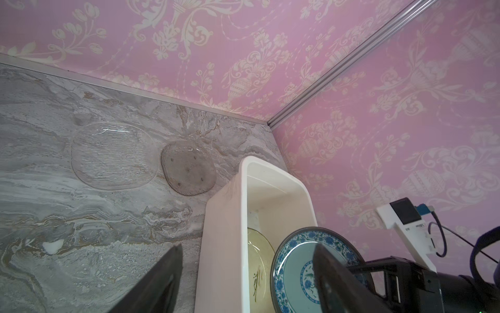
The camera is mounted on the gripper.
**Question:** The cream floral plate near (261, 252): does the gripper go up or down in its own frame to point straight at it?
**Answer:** Shift down.

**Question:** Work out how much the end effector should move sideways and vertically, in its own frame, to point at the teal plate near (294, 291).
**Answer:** The alignment correction needed for the teal plate near (294, 291) in the end effector's frame is 0.069 metres to the right and 0.202 metres down.

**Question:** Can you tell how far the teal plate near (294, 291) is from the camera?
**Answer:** It's about 0.261 metres away.

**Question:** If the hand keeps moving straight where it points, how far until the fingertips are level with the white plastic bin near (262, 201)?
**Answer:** About 0.338 metres along the axis.

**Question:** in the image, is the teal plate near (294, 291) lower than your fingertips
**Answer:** Yep.

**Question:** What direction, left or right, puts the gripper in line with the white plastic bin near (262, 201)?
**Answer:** Right!

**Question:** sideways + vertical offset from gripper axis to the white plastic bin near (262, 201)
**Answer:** Shift 0.044 metres to the right and 0.261 metres down.

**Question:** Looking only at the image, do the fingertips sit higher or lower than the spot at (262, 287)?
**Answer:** In the image, the fingertips appear higher than the spot at (262, 287).

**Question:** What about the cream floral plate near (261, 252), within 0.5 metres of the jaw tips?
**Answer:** yep

